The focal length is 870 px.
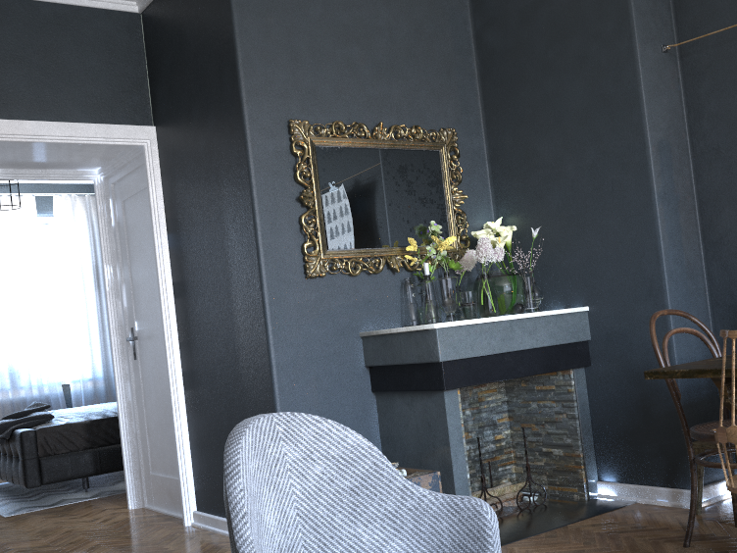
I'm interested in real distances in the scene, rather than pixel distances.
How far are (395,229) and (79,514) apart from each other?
2.97 meters

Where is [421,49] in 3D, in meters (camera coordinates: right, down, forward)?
(0.29, -1.23, 4.77)

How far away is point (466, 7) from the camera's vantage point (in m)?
4.99

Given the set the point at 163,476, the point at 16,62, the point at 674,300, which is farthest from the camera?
the point at 163,476

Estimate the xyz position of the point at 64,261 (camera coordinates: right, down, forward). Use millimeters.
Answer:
(-3179, -156, 9183)

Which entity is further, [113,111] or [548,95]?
[113,111]

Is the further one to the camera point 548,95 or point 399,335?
point 548,95

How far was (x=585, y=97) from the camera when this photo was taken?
4331 millimetres

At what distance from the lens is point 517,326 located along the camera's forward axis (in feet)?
13.5

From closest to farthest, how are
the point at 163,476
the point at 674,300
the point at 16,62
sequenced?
the point at 674,300
the point at 16,62
the point at 163,476

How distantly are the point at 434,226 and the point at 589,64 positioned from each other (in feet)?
3.65

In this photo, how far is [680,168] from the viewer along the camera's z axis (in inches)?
163

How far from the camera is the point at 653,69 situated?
4.11 meters

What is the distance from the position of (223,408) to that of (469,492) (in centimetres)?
138

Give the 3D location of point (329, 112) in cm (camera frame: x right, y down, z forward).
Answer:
(-19, -82, 438)

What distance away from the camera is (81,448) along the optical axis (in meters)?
6.42

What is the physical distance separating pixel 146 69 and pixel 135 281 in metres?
1.33

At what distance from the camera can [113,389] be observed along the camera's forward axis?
9.26 meters

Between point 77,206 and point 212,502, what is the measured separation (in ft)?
18.0

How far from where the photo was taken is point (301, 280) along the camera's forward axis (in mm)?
4179

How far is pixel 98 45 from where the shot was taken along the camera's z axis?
4.95 meters

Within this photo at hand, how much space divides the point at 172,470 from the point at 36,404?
2.20 metres
